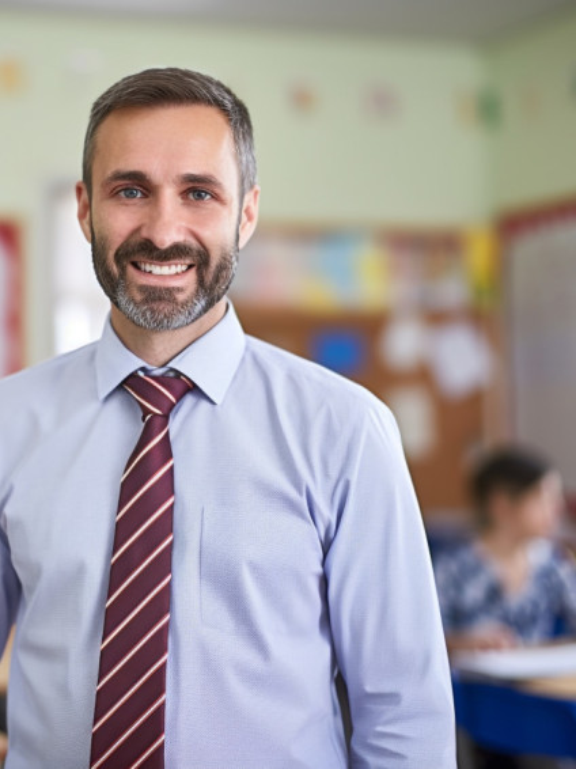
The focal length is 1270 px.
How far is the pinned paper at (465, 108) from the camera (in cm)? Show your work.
Edge pixels: (464, 89), (466, 125)
Real size ≈ 18.3 cm
Size in pixels = √((466 - 464)² + (125 - 89)²) = 36 px
Distance = focal length × real size / size in pixels = 1270 × 18.3 / 36 = 645.6 cm
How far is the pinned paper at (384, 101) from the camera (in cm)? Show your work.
Edge pixels: (382, 82), (382, 120)
Real size ≈ 18.5 cm
Size in pixels = 120 - 82 = 38 px
Distance = focal length × real size / size in pixels = 1270 × 18.5 / 38 = 618.3 cm
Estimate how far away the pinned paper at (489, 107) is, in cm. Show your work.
Edge pixels: (489, 86), (489, 129)
Real size ≈ 21.5 cm
Size in pixels = 129 - 86 = 43 px
Distance = focal length × real size / size in pixels = 1270 × 21.5 / 43 = 635.0 cm
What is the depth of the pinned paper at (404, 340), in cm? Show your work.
Edge pixels: (406, 315), (406, 372)
Real size ≈ 28.4 cm
Size in pixels = 372 - 315 = 57 px
Distance = focal length × real size / size in pixels = 1270 × 28.4 / 57 = 632.8 cm
